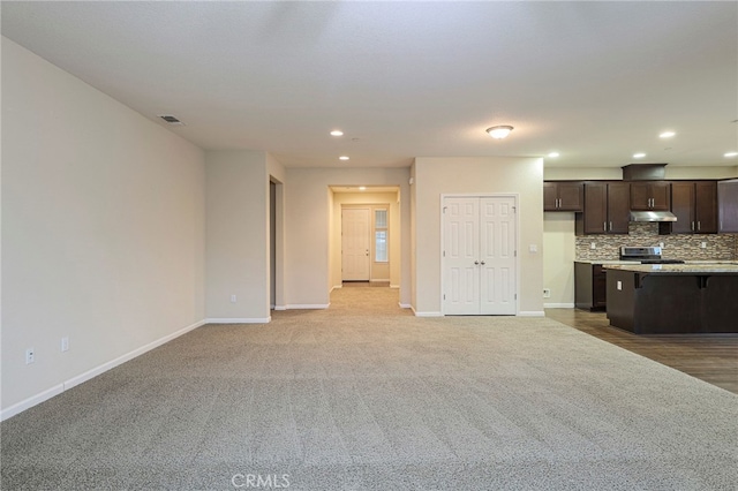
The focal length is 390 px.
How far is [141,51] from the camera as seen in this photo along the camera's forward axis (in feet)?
9.53

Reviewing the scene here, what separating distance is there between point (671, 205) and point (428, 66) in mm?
6681

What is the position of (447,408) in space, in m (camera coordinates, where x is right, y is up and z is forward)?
(0.59, -1.22, 2.91)

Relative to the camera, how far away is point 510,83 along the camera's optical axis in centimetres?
352

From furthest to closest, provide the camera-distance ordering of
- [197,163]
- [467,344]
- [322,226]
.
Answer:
[322,226] → [197,163] → [467,344]

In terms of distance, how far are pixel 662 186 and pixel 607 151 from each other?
2057mm

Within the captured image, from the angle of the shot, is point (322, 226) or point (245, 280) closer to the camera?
point (245, 280)

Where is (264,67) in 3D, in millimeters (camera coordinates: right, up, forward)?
(-850, 1451, 3166)

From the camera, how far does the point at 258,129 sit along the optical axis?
192 inches

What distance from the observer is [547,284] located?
298 inches

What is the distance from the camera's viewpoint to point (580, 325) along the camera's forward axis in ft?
19.4

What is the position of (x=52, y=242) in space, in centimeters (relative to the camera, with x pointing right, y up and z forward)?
(-256, 2, 315)

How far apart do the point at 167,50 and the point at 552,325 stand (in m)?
5.78

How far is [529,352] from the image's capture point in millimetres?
4418

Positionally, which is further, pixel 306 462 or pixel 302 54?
pixel 302 54

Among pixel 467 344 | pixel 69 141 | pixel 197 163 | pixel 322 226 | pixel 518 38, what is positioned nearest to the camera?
pixel 518 38

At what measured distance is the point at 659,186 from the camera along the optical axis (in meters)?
7.27

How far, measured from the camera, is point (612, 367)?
3.87 meters

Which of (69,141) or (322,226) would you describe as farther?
(322,226)

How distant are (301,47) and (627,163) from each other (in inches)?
267

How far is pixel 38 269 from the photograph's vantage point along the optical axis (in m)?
3.01

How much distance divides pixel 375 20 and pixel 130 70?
2.16 m

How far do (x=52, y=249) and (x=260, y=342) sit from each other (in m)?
2.41
